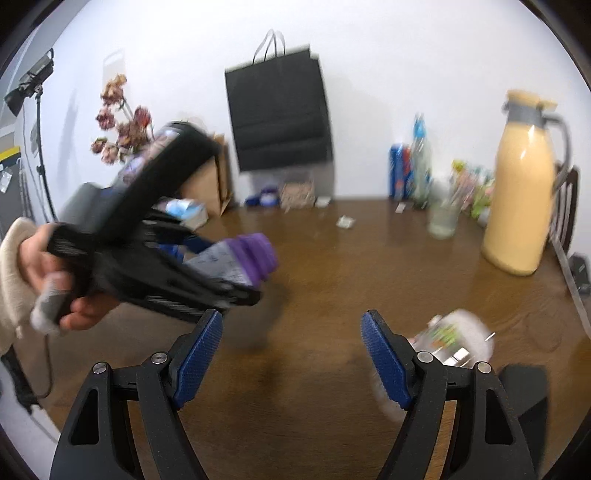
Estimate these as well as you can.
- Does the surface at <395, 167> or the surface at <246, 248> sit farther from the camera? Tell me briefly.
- I think the surface at <395, 167>.
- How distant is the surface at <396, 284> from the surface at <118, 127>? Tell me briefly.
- 0.851 meters or so.
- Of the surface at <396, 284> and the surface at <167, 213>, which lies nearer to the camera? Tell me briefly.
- The surface at <167, 213>, by the look of it.
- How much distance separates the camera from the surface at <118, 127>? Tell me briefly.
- 0.481 meters, roughly.
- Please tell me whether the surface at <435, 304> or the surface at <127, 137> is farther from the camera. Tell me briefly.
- The farther one is the surface at <127, 137>.
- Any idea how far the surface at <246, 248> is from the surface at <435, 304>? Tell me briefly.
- Somewhere around 0.237 meters.
